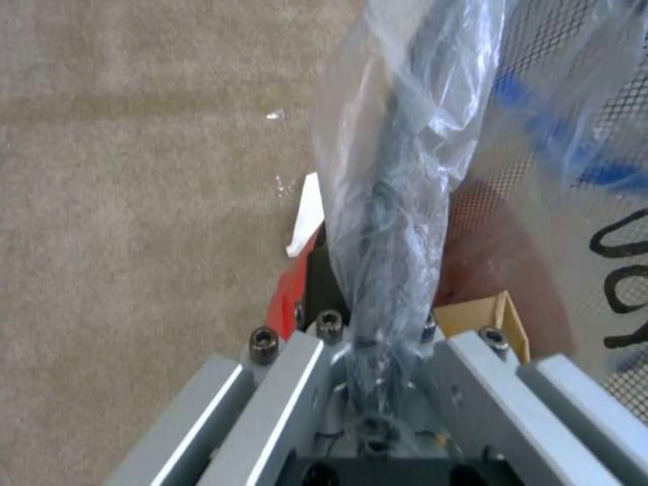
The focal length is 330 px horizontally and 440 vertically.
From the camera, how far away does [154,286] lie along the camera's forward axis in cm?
50.5

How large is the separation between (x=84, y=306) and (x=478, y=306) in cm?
51.6

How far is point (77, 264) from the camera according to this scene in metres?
0.49

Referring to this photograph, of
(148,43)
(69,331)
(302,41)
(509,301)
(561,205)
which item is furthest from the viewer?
(302,41)

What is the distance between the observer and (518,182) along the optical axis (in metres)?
0.20

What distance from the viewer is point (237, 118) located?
0.62 metres

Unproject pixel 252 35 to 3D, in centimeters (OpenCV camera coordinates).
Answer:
(-14.4, -32.6, 69.1)

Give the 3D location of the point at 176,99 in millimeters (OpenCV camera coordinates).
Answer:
(-266, -198, 607)

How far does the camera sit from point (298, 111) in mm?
655

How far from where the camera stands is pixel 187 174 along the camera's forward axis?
0.57 metres

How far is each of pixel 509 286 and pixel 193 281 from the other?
0.44 meters

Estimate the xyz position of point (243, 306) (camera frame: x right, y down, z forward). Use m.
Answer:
(-0.123, 0.075, 0.522)

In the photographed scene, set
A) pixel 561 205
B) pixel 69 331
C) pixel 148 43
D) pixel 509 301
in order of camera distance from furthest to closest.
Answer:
pixel 148 43 > pixel 69 331 > pixel 509 301 > pixel 561 205

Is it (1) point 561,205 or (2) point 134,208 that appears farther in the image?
(2) point 134,208

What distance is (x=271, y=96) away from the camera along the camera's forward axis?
2.143 feet

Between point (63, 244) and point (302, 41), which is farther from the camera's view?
point (302, 41)

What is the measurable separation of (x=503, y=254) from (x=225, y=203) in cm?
45.3

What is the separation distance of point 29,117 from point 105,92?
11.5cm

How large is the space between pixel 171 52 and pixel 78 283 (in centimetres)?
36.2

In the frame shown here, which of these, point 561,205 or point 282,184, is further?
point 282,184

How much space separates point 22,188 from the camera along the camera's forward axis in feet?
1.66

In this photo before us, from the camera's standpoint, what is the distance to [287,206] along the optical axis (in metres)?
0.59

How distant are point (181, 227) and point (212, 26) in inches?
13.41
